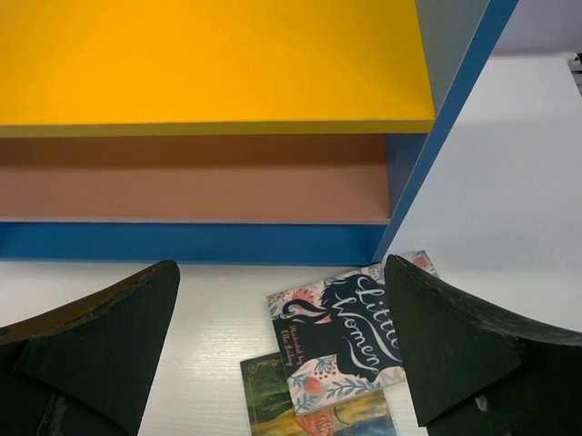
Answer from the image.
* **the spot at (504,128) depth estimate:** 523 mm
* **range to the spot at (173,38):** 242 mm
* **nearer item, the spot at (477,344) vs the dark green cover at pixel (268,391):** the spot at (477,344)
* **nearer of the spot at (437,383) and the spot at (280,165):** the spot at (437,383)
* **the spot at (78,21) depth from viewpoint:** 256 mm
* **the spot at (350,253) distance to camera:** 443 mm
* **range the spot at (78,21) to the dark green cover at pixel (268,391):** 375 mm
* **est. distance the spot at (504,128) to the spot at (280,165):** 375 mm
